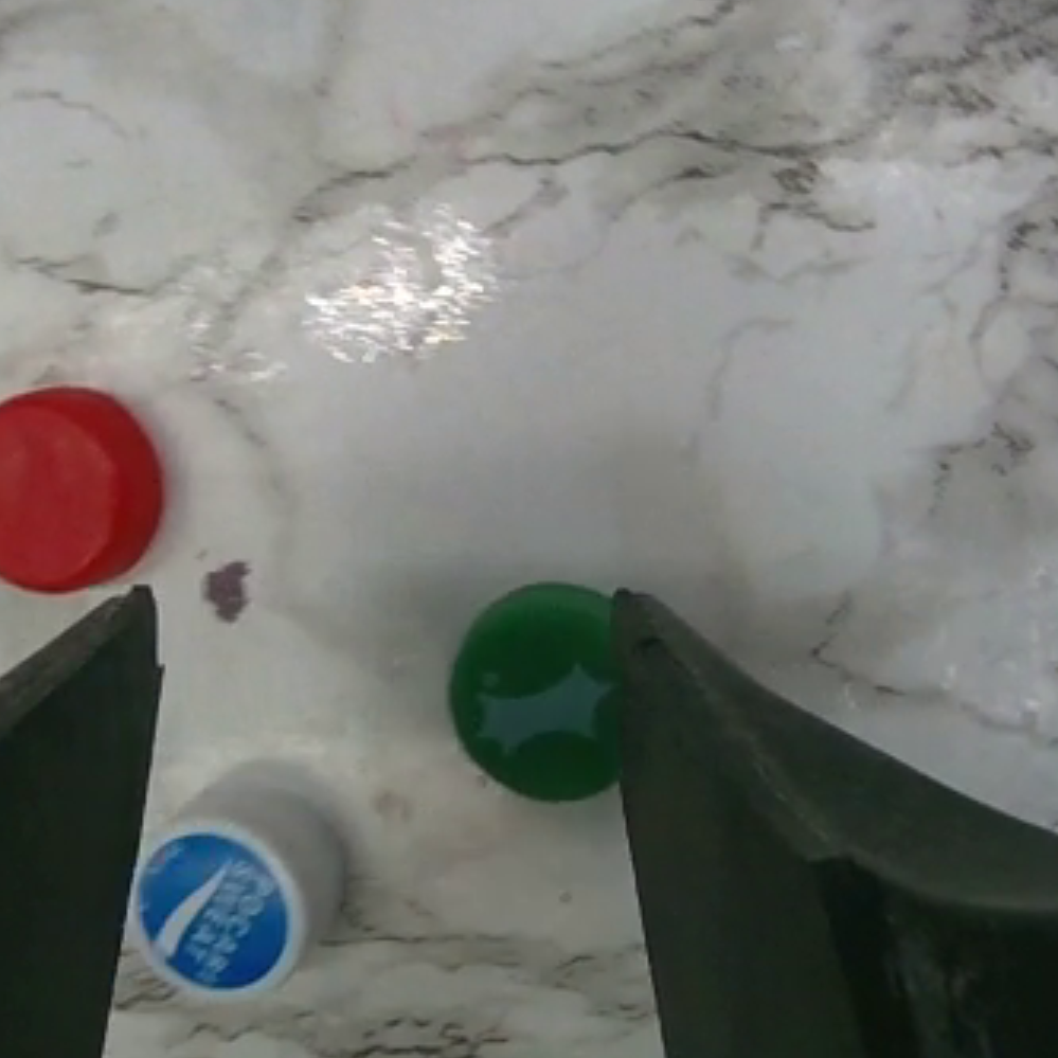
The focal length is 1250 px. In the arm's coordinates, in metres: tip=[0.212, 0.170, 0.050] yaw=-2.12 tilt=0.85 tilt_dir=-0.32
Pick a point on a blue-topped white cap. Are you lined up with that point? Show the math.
Blue-topped white cap: pixel (227, 891)
Where the gripper would land if lowered vertically: (460, 583)
Offset right in the image: about -0.033 m
Offset up in the image: about -0.045 m
Image right, in the arm's axes = (cos(yaw), sin(yaw)) = (cos(-2.12), sin(-2.12)) = (-0.522, -0.853)
Image up, in the arm's axes = (-sin(yaw), cos(yaw)) = (0.853, -0.522)
Move = offset right * image right + offset up * image up = -0.033 * (-0.522, -0.853) + (-0.045) * (0.853, -0.522) = (-0.021, 0.052) m
Goal = tip + move = (0.212, 0.170) + (-0.021, 0.052) = (0.191, 0.222) m
Distance to move = sqrt((-0.021)^2 + 0.052^2) = 0.056 m
Lined up (within 0.02 m)? 0.056 >= 0.02, so no
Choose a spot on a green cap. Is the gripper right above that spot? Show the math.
Green cap: pixel (535, 691)
Where the gripper would land if lowered vertically: (460, 583)
Offset right in the image: about 0.013 m
Offset up in the image: about -0.014 m
Image right, in the arm's axes = (cos(yaw), sin(yaw)) = (cos(-2.12), sin(-2.12)) = (-0.522, -0.853)
Image up, in the arm's axes = (-sin(yaw), cos(yaw)) = (0.853, -0.522)
Move = offset right * image right + offset up * image up = 0.013 * (-0.522, -0.853) + (-0.014) * (0.853, -0.522) = (-0.019, -0.004) m
Goal = tip + move = (0.212, 0.170) + (-0.019, -0.004) = (0.193, 0.166) m
Distance to move = sqrt((-0.019)^2 + (-0.004)^2) = 0.019 m
Lined up (within 0.02 m)? 0.019 < 0.02, so yes
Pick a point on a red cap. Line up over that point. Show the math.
Red cap: pixel (61, 487)
Where the gripper would land if lowered vertically: (460, 583)
Offset right in the image: about -0.058 m
Offset up in the image: about 0.015 m
Image right, in the arm's axes = (cos(yaw), sin(yaw)) = (cos(-2.12), sin(-2.12)) = (-0.522, -0.853)
Image up, in the arm's axes = (-sin(yaw), cos(yaw)) = (0.853, -0.522)
Move = offset right * image right + offset up * image up = -0.058 * (-0.522, -0.853) + 0.015 * (0.853, -0.522) = (0.043, 0.042) m
Goal = tip + move = (0.212, 0.170) + (0.043, 0.042) = (0.255, 0.212) m
Distance to move = sqrt(0.043^2 + 0.042^2) = 0.060 m
Lined up before moving (within 0.02 m)? 0.060 >= 0.02, so no
